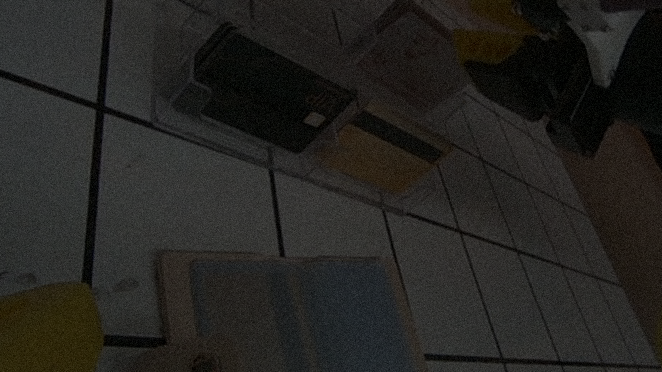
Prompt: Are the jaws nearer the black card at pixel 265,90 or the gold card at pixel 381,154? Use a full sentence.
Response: Among the black card at pixel 265,90 and the gold card at pixel 381,154, the end effector's fingertips are closer to the black card.

